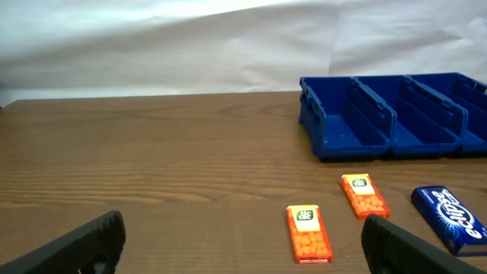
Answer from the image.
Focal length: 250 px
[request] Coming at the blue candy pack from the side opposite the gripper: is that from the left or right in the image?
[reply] right
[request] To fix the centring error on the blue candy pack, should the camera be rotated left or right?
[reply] right
